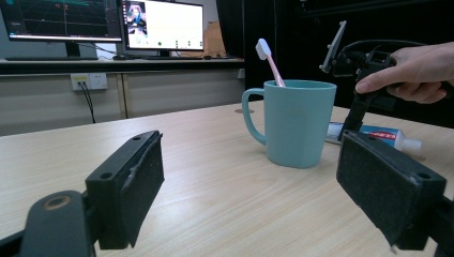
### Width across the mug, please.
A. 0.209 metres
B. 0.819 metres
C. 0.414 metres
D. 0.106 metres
D. 0.106 metres

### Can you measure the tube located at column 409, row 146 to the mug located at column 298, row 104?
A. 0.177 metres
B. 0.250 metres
A. 0.177 metres

